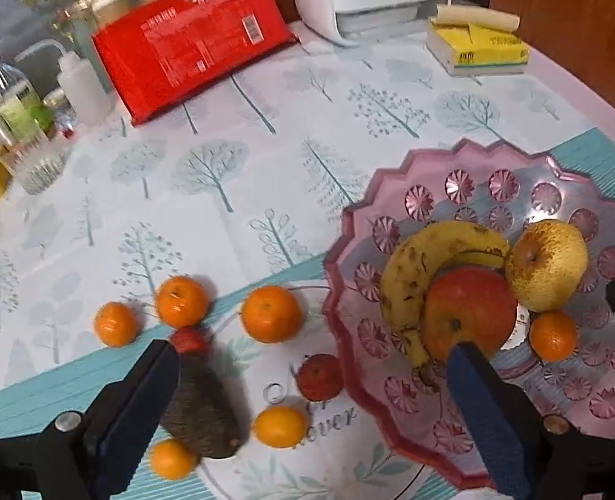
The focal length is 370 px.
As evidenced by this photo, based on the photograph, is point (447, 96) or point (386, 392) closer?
point (386, 392)

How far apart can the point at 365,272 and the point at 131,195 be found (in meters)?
0.302

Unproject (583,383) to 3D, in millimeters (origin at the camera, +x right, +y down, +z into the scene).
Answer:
(206, 100, 208)

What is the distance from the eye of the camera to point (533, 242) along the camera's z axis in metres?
0.240

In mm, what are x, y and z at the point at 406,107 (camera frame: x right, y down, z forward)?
(125, -180, 435)

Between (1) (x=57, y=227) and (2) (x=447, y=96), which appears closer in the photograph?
(1) (x=57, y=227)

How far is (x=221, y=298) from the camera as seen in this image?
318 mm

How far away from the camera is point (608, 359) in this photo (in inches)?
8.16

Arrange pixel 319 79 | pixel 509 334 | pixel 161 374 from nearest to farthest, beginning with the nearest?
pixel 161 374 < pixel 509 334 < pixel 319 79

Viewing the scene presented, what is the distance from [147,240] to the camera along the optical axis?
0.366 metres

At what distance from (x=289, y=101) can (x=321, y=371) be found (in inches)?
14.10

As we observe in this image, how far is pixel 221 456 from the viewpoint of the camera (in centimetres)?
22.1

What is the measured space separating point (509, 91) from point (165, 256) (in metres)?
0.495

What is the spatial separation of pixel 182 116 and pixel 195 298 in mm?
314

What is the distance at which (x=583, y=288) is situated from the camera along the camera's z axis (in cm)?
25.3

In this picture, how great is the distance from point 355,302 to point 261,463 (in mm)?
138

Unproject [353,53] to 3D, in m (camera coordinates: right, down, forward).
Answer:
(0.072, -0.310, 0.527)

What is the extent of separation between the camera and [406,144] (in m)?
0.397

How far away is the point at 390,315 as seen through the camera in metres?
0.240

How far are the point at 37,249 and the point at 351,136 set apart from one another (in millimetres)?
415

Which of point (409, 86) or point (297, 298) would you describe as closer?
point (297, 298)

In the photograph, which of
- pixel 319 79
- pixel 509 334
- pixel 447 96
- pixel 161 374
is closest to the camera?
pixel 161 374

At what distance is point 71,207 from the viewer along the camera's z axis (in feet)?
1.365
